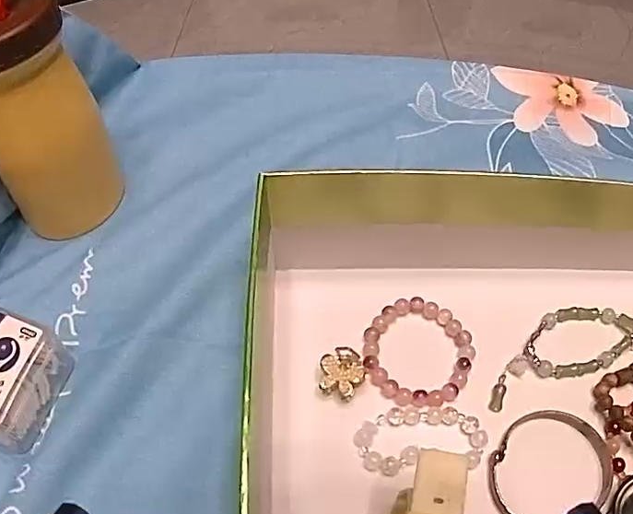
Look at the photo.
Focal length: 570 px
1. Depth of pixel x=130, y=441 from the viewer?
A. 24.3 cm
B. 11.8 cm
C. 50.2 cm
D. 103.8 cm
A. 24.3 cm
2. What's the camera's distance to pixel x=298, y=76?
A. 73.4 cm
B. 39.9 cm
B. 39.9 cm
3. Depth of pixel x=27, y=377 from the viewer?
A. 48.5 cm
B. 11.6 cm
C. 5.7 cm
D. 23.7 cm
D. 23.7 cm
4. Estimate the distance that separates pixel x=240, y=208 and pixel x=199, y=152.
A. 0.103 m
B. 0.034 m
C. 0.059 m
C. 0.059 m
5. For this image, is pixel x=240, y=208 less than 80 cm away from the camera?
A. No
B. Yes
B. Yes
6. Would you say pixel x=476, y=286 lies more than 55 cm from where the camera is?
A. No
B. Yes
A. No
